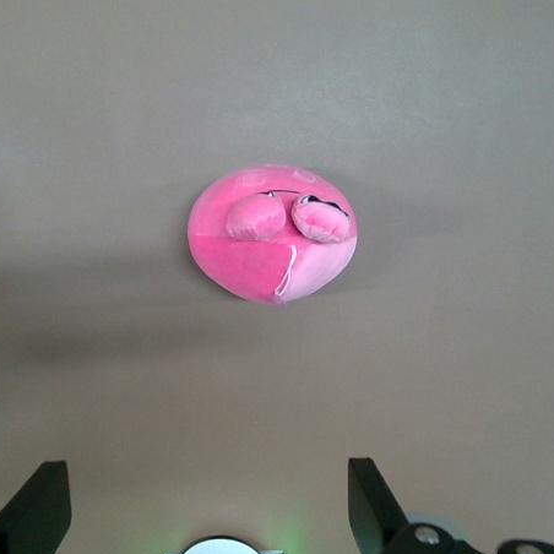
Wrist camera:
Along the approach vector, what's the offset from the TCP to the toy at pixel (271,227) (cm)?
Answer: 26.5 centimetres.
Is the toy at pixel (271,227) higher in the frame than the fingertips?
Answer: Yes.
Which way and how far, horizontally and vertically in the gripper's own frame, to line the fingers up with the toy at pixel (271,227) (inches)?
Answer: Right by 1.6 inches, then up by 3.5 inches.
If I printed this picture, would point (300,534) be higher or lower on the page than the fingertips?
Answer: Lower.
